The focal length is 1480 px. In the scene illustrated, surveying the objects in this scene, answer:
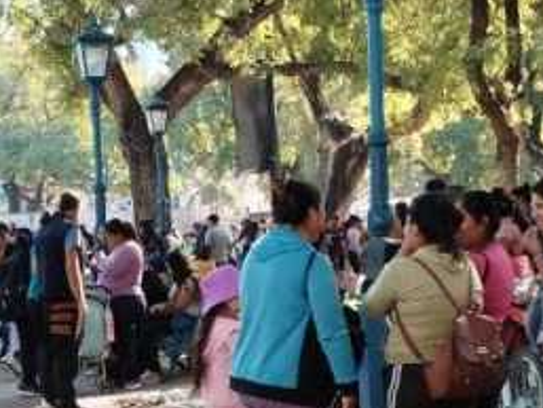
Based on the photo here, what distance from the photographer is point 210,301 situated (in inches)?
297

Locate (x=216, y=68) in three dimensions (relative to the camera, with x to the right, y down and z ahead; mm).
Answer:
(-913, -2256, 24753)

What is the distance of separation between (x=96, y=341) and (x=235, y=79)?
911 centimetres

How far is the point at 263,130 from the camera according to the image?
2120 centimetres

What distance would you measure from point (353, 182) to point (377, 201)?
59.4 feet

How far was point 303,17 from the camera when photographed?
21946 mm

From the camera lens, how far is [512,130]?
2063 cm

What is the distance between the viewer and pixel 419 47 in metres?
24.4

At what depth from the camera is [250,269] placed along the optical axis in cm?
644

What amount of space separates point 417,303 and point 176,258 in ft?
30.0

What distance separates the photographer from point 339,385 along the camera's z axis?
6.27 m

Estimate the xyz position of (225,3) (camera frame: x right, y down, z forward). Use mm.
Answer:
(-680, -2951, 21814)

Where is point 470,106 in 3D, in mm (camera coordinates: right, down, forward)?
(3656, -1788, 27193)

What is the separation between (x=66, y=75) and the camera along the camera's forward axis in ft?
83.2

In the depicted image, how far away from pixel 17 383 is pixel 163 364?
1.58 meters

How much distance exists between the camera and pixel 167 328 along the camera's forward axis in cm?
1540

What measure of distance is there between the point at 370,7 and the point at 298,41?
17.2 metres
